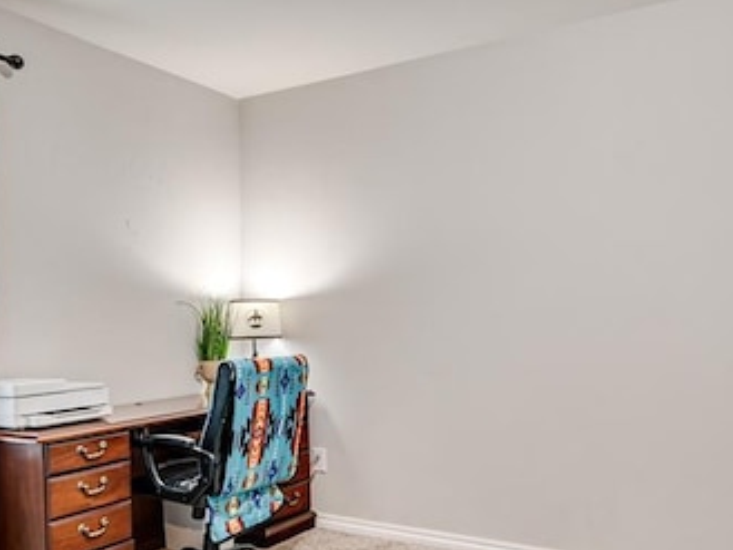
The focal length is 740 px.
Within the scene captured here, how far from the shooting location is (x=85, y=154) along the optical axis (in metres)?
3.42

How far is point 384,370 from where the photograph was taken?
3838mm

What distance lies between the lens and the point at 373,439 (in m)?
3.85

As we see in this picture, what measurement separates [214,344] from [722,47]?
2.76 meters

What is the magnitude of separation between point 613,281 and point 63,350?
245 centimetres

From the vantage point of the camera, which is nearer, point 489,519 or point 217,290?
point 489,519

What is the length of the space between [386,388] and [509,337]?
726 mm

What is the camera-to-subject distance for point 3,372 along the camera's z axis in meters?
2.98

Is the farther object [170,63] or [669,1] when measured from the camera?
[170,63]

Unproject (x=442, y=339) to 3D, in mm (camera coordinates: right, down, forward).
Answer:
(374, 327, 3673)

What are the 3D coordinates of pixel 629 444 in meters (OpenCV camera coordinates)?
(1.13, 0.73, 3.17)

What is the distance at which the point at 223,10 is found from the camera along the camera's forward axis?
10.3 ft

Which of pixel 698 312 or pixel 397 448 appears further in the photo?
pixel 397 448

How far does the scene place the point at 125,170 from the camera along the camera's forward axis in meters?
3.62

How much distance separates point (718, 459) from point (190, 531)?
2.47 meters

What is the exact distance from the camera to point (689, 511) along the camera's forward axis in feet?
9.93

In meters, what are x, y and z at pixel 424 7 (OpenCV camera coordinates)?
(0.24, -1.11, 3.17)

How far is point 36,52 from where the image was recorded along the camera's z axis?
322cm

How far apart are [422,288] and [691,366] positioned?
4.26 ft

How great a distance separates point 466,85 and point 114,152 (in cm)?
174

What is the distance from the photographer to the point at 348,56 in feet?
12.3
